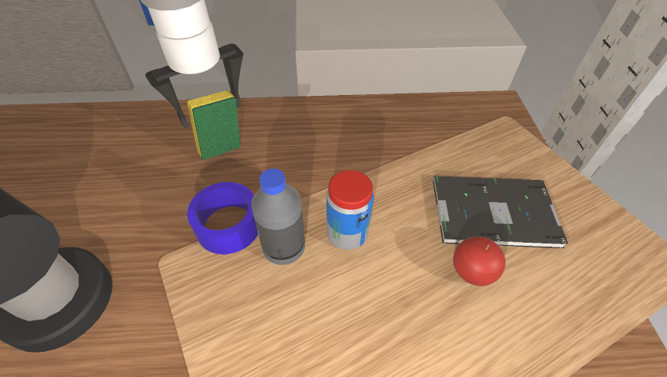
Operator: What distance is there between the jar located at (348, 209) and the spot at (226, 200)? Roughly is fine.
Robot: approximately 22 cm
Operator: Work out which of the jar located at (348, 209) and the book located at (497, 211) is closer to the camera.
Robot: the jar
Operator: Find the distance between the bottle located at (278, 218) and the camera. Roughly is fine.
Robot: approximately 47 cm
Operator: If you stretched a string from the bottle located at (278, 218) straight to the spot at (414, 298), how long would it be? Roughly is fine.
Robot: approximately 22 cm
Operator: What's the 3D distance the book located at (497, 211) to the spot at (308, 211)? Roughly is fine.
Robot: approximately 30 cm
